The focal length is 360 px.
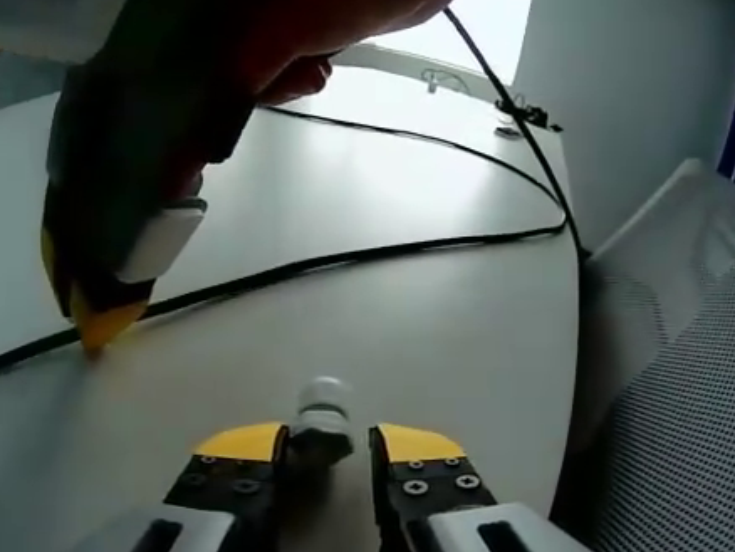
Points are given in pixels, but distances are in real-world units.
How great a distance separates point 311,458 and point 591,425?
0.554 feet

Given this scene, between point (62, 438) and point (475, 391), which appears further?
point (475, 391)

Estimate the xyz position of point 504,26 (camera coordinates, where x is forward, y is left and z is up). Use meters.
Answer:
(1.789, -0.956, 1.619)

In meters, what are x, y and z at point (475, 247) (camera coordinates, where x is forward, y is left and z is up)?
(0.279, -0.088, 0.023)

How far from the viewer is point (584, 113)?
69.61 inches

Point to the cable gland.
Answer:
(323, 403)

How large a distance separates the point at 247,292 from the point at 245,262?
0.092 ft

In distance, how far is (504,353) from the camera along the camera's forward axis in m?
0.19

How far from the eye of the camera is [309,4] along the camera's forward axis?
0.06m

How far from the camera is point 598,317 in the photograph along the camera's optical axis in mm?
265

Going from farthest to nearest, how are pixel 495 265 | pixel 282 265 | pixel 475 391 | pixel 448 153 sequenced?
pixel 448 153 > pixel 495 265 > pixel 282 265 > pixel 475 391

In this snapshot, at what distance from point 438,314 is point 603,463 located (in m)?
0.14

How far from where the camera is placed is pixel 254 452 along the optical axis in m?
0.08

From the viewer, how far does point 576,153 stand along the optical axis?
1924 millimetres

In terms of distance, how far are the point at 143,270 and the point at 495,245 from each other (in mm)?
269

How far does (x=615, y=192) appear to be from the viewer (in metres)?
1.88

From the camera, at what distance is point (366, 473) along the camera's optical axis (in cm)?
11.9

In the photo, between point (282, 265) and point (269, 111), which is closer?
point (282, 265)
